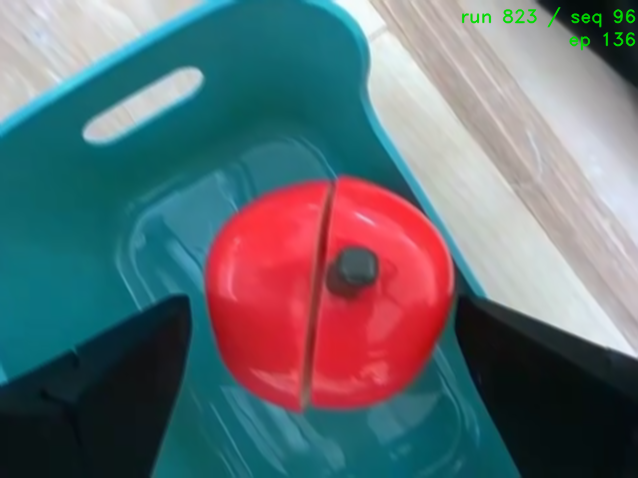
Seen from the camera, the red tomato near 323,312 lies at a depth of 89 mm.
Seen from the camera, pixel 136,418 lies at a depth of 75 mm.
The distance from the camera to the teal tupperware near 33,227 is 107 mm.
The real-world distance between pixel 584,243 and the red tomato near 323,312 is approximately 108 mm.
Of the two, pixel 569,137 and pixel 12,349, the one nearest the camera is pixel 12,349.
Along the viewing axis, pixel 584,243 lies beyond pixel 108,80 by 59 mm.
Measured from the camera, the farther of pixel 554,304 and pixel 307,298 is pixel 554,304.
